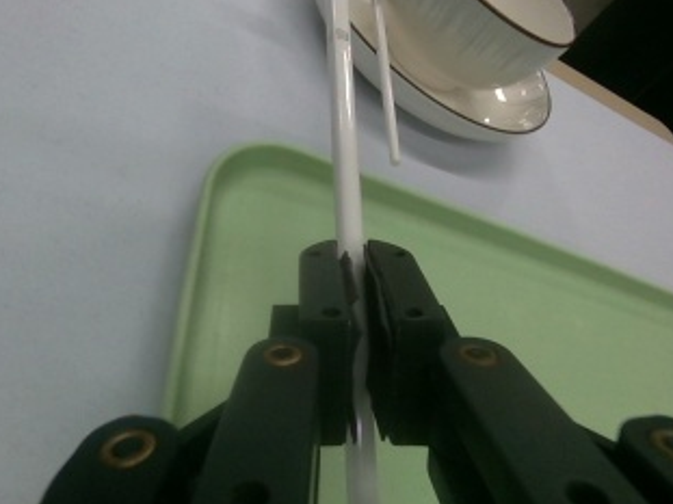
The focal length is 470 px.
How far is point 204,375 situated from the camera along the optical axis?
5.39 inches

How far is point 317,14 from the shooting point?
0.281 m

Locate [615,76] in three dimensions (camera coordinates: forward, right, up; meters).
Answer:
(1.310, 0.753, 0.475)

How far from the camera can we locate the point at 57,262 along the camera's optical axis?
133mm

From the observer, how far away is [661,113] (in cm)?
131.2

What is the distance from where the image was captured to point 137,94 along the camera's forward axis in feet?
0.592

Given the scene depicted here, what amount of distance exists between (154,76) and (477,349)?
17.5 centimetres

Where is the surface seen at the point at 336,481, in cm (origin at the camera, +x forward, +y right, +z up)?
(13.5, 0.0, -6.6)

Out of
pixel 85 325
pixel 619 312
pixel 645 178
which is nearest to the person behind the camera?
pixel 85 325

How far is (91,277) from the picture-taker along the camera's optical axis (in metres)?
0.136

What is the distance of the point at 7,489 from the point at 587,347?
248 mm

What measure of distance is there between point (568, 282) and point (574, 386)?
0.063 m

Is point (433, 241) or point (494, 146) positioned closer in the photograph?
point (433, 241)

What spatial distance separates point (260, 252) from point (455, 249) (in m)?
0.103

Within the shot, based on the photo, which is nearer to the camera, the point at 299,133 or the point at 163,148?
the point at 163,148

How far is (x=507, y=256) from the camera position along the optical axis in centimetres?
24.8

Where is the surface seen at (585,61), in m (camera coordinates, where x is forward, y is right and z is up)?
(1.315, 0.676, 0.520)

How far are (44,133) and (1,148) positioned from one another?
15mm

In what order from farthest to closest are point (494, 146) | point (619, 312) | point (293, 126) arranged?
point (494, 146)
point (619, 312)
point (293, 126)

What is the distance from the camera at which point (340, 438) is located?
0.256ft

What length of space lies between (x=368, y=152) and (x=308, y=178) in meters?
0.055

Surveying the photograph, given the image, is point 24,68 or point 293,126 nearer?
point 24,68

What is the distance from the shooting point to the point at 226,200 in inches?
6.77
